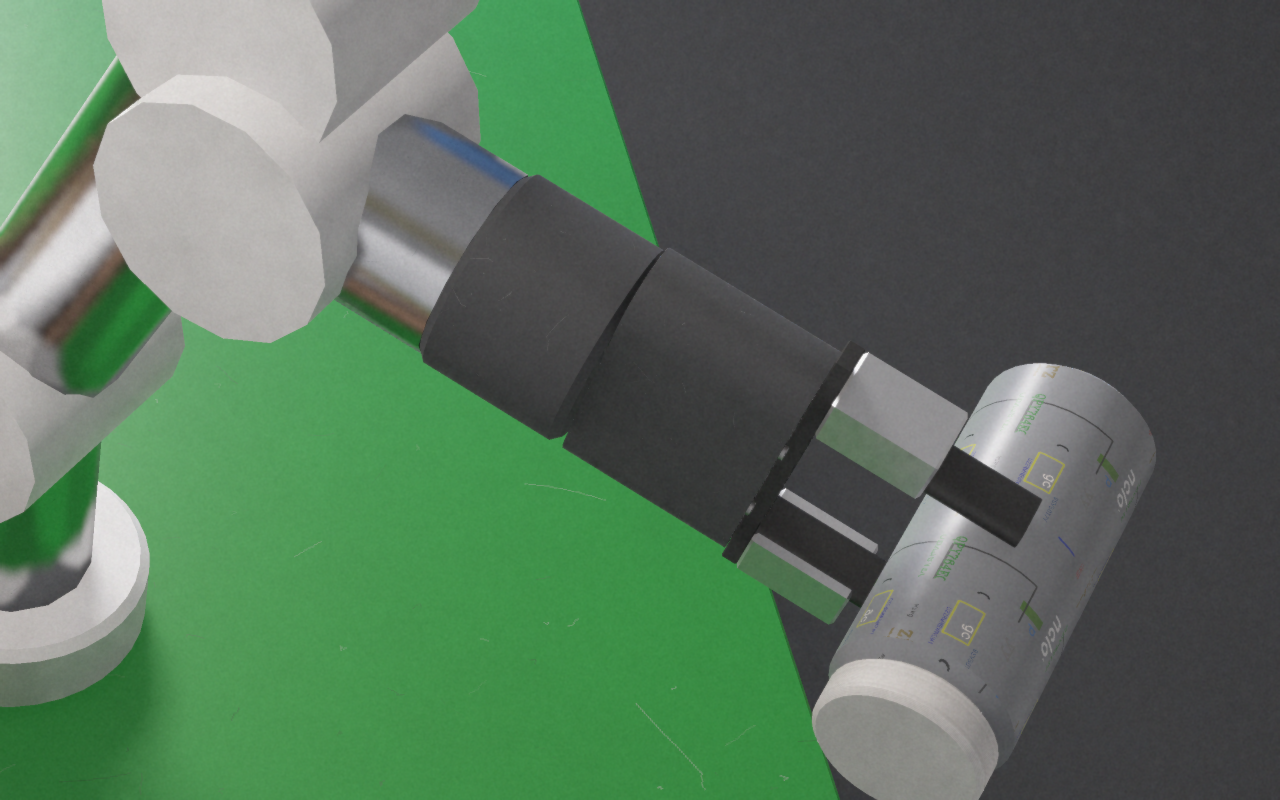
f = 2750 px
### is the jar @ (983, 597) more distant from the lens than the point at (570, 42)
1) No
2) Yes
1

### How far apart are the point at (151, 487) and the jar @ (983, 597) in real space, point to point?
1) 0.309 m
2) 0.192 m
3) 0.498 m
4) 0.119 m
3

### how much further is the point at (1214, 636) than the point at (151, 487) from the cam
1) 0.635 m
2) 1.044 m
2

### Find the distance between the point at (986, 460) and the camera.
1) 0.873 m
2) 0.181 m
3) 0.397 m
1

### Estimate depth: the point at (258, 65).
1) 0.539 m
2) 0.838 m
2

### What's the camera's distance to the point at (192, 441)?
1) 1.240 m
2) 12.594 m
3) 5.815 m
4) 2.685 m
1

